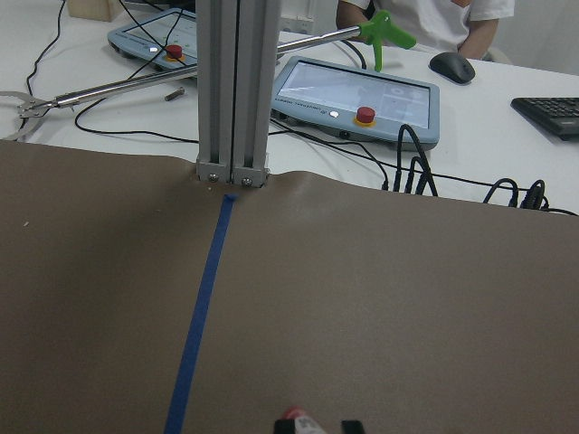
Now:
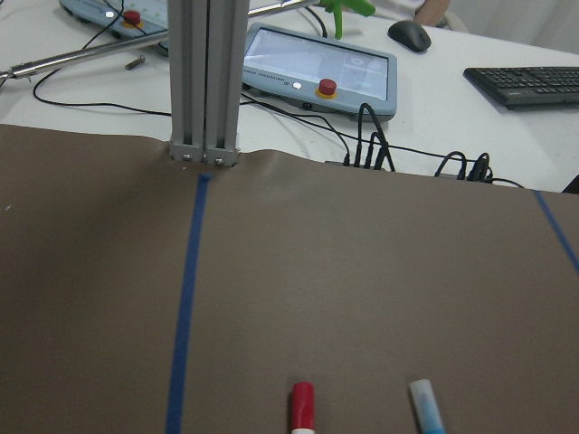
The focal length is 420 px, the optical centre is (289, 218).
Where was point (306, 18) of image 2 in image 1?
[344, 51]
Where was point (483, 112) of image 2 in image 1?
[534, 142]
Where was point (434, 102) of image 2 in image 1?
[480, 132]
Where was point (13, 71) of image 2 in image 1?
[57, 101]
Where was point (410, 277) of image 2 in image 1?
[455, 311]
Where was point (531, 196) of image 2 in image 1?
out of view
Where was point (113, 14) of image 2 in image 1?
[157, 49]
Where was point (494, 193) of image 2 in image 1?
[550, 222]
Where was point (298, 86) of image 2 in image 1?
[336, 114]
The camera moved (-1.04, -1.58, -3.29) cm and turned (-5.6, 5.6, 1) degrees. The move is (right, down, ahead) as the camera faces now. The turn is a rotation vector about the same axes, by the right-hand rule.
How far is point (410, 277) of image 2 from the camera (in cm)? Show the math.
Same point in image 1: (455, 311)
Lens distortion: small
Corrected for the turn = (455, 311) rotated by (5.6, -5.6, -1) degrees = (408, 264)
Shift in y = 264 - 277 = -13 px
Pixels from centre = 264 - 218 = 46 px
Depth = (focal length * move down - pixels from centre * move ahead) / shift = (420 * (-1.58) - 46 * (-3.29)) / (-13) = (-663.6 - (-151.34)) / (-13) = -512.26 / (-13) = 39.4 cm
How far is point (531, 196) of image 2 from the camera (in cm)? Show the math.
Same point in image 1: out of view, so can't triangulate
Estimated depth ~ 51.3 cm
